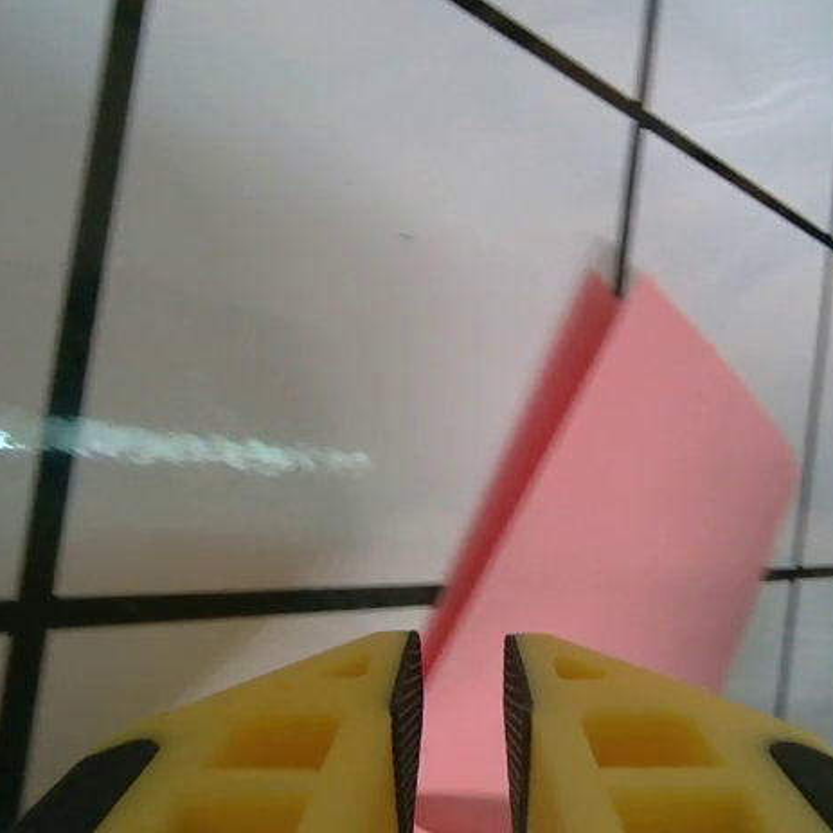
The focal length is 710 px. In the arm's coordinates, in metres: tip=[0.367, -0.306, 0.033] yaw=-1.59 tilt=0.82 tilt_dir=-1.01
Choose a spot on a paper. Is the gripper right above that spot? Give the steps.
Paper: pixel (655, 492)
Where the gripper would land: (359, 617)
Gap right in the image ≈ 0.079 m
Gap up in the image ≈ 0.012 m
Image right, in the arm's axes = (cos(yaw), sin(yaw)) = (cos(-1.59), sin(-1.59)) = (-0.019, -1.000)
Image up, in the arm's axes = (-sin(yaw), cos(yaw)) = (1.000, -0.019)
Move = gap right × image right + gap up × image up = 0.079 × (-0.019, -1.000) + 0.012 × (1.000, -0.019) = (0.010, -0.079) m
Target = tip + move = (0.367, -0.306) + (0.010, -0.079) = (0.377, -0.385) m
Distance to move = √(0.010² + (-0.079)²) = 0.080 m
Lined up (within 0.02 m)? 0.080 ≥ 0.02, so no
